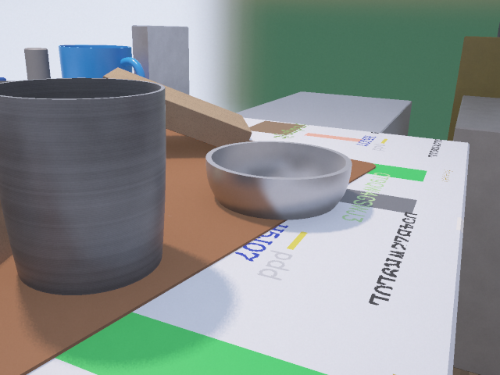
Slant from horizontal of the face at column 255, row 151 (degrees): 86
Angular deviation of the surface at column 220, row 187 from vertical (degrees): 11
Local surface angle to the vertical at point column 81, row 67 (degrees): 1
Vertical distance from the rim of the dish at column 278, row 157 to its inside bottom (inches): 1.1
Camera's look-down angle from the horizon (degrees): 19
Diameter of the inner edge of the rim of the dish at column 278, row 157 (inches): 3.8
